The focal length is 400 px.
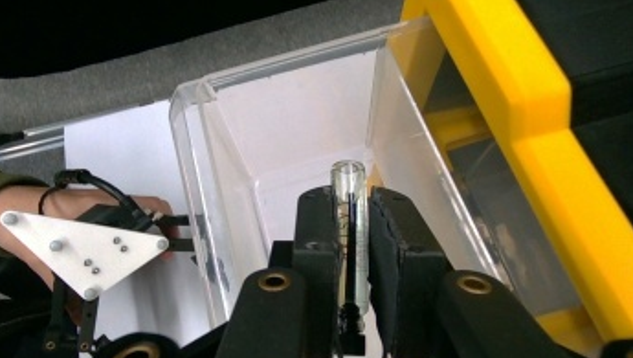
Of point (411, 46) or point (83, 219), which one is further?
point (83, 219)

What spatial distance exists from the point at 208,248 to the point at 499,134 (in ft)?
0.302

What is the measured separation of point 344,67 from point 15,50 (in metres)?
1.225

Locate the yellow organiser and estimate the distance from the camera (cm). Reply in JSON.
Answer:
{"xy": [510, 87], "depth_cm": 10.7}

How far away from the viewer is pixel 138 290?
39.1cm

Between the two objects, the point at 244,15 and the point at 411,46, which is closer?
the point at 411,46

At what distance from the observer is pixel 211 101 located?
0.458 ft

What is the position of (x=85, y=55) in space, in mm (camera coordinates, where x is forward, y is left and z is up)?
(1129, 660, 351)

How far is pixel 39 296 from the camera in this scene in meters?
0.554

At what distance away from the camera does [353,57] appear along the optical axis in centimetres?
14.4

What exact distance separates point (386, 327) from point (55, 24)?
1211 mm

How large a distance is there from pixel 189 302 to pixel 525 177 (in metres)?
0.352

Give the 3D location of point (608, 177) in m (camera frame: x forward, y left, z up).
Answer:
(0.104, -0.076, 0.000)

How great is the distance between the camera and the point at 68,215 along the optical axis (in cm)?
31.0

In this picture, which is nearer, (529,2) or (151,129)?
(529,2)

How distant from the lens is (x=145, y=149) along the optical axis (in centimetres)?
45.6

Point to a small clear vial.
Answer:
(347,235)

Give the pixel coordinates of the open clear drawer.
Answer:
(281, 125)

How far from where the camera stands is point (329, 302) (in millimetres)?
77

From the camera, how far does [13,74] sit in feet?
3.611
